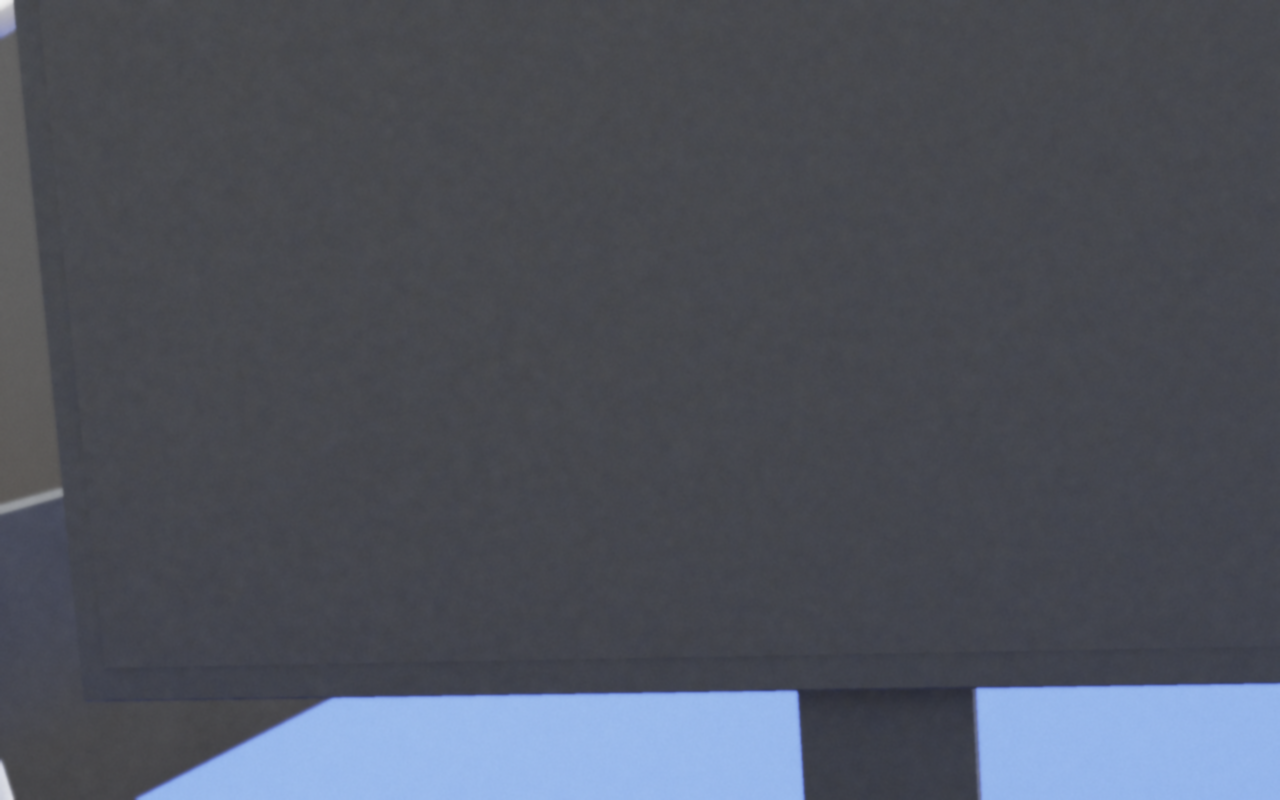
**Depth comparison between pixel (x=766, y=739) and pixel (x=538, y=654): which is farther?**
pixel (x=766, y=739)

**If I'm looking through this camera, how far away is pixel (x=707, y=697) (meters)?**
1.161 metres

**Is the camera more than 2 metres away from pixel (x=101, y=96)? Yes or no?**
no

